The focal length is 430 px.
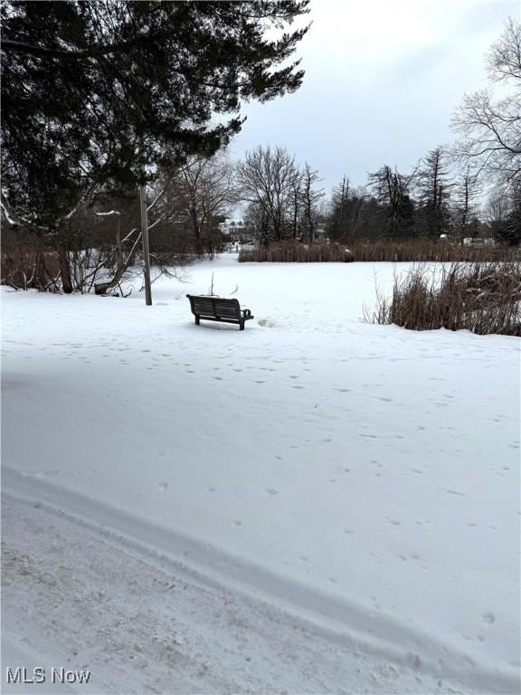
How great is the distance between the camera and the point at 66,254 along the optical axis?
15602 mm

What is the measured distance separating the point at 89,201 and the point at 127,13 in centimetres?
231

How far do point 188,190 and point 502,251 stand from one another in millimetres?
25888

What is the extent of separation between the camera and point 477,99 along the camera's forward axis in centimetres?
2362

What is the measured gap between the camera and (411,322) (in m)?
8.73

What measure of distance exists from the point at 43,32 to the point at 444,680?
509 cm

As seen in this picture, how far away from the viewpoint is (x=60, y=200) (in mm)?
4641

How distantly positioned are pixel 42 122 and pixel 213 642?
15.0 feet

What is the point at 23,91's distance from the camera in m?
3.93

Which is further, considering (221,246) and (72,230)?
(221,246)

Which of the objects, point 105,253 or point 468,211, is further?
point 468,211

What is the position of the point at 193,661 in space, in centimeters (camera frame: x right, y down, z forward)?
(-26, 123, 168)

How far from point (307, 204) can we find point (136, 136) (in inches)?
1840

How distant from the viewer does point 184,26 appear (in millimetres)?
3625

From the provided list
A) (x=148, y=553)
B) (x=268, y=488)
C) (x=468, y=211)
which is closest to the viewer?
(x=148, y=553)

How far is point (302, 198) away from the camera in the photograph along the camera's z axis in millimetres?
48250

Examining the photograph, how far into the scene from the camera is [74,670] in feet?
5.34

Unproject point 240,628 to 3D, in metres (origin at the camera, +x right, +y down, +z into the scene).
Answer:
(-0.09, 1.20, 1.83)

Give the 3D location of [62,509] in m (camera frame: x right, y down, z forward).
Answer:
(-1.21, 0.99, 2.63)

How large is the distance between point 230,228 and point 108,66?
76.5 m

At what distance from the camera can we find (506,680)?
5.42 feet

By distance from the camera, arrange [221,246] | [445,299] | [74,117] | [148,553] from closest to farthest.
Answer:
[148,553] < [74,117] < [445,299] < [221,246]

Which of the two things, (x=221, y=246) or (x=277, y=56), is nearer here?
(x=277, y=56)
